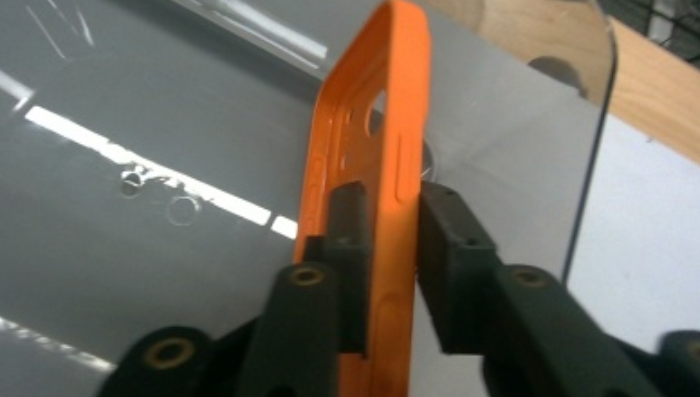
(1) distance from camera to the spot at pixel (359, 336), in cm?
Solution: Estimated at 7.6 centimeters.
(2) the camera and the spot at pixel (311, 156) less than 10 centimeters apart?
Solution: No.
(3) Guess how far the spot at pixel (690, 47) is from the lens. Measure in cm.
Solution: I'd estimate 130.7 centimeters.
